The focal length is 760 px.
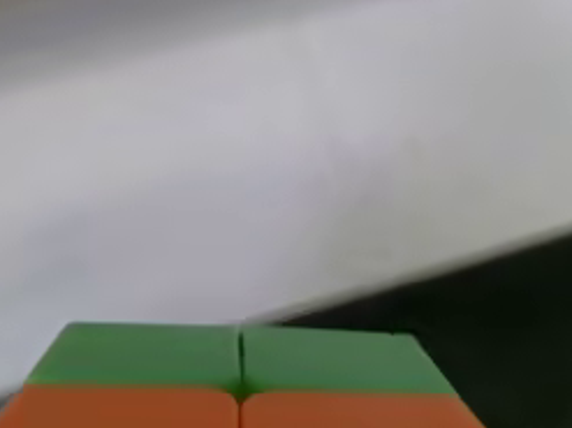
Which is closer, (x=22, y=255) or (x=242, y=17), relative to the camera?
(x=22, y=255)

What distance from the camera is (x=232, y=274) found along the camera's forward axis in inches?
12.23

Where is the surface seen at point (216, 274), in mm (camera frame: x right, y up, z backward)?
(-29, -25, -310)

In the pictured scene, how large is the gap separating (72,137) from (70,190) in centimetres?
2.8

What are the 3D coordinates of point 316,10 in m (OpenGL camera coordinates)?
(0.014, 0.100, -0.382)

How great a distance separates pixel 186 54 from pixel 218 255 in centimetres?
10.8

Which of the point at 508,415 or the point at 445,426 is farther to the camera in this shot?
the point at 508,415

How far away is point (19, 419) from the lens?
77 millimetres

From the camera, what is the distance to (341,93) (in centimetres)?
35.7

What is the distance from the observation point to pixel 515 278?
391 millimetres

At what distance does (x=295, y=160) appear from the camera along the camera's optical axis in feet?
1.111

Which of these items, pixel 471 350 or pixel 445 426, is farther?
pixel 471 350

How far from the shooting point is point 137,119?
13.65 inches

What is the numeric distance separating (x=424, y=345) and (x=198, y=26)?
19.1 centimetres

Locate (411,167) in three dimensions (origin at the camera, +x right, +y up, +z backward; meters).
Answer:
(0.054, 0.020, -0.339)

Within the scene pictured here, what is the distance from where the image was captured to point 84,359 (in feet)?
0.319

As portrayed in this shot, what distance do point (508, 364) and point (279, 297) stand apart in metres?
0.133

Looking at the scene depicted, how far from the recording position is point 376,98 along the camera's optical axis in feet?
1.172

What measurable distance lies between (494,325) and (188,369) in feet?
1.010

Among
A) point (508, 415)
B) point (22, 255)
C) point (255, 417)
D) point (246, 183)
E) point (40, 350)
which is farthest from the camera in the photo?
point (508, 415)

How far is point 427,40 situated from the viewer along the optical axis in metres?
0.375

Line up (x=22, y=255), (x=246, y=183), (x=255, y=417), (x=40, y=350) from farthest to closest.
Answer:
(x=246, y=183), (x=22, y=255), (x=40, y=350), (x=255, y=417)

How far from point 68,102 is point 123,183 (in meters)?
0.052
